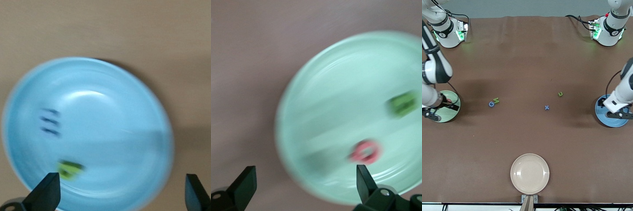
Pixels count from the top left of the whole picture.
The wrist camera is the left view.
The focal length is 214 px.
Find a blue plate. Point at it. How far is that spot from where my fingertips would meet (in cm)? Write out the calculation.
Where the fingertips would meet: at (122, 185), depth ≈ 16.4 cm
Blue plate: at (122, 97), depth ≈ 24.6 cm
Ahead = object depth - fingertip depth = 24.6 - 16.4 = 8.2 cm
Right of the fingertips ≈ -0.5 cm
Down from the fingertips ≈ -7.1 cm
Straight-line distance = sqrt(ahead^2 + right^2 + down^2) = sqrt(8.2^2 + (-0.5)^2 + (-7.1)^2) = 10.9 cm
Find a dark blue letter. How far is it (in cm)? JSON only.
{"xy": [49, 122], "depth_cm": 26.3}
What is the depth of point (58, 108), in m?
0.261
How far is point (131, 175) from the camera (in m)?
0.266
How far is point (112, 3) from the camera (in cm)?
23.2
